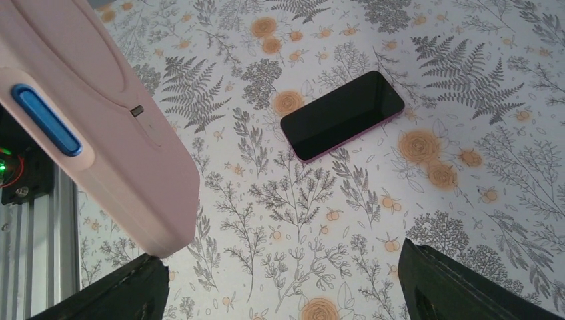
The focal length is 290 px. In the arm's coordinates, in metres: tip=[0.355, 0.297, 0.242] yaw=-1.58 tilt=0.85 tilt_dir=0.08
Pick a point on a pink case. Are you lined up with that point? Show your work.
Pink case: pixel (132, 168)
Where the gripper would land if lowered vertically: (313, 277)
Error right in the picture ≈ -0.049 m
Error up in the picture ≈ 0.029 m
Picture right, in the arm's axes = (cos(yaw), sin(yaw)) = (cos(-1.58), sin(-1.58)) = (-0.009, -1.000)
Picture up, in the arm's axes = (-sin(yaw), cos(yaw)) = (1.000, -0.009)
Move = error right × picture right + error up × picture up = -0.049 × (-0.009, -1.000) + 0.029 × (1.000, -0.009) = (0.029, 0.049) m
Goal = tip + move = (0.355, 0.297) + (0.029, 0.049) = (0.384, 0.346) m
Distance to move = √(0.029² + 0.049²) = 0.057 m
Lined up (within 0.02 m)? 0.057 ≥ 0.02, so no
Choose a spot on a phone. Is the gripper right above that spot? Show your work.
Phone: pixel (362, 105)
Where the gripper would land if lowered vertically: (313, 277)
Error right in the picture ≈ 0.067 m
Error up in the picture ≈ 0.199 m
Picture right, in the arm's axes = (cos(yaw), sin(yaw)) = (cos(-1.58), sin(-1.58)) = (-0.009, -1.000)
Picture up, in the arm's axes = (-sin(yaw), cos(yaw)) = (1.000, -0.009)
Move = error right × picture right + error up × picture up = 0.067 × (-0.009, -1.000) + 0.199 × (1.000, -0.009) = (0.198, -0.069) m
Goal = tip + move = (0.355, 0.297) + (0.198, -0.069) = (0.553, 0.228) m
Distance to move = √(0.198² + (-0.069)²) = 0.210 m
Lined up (within 0.02 m)? 0.210 ≥ 0.02, so no
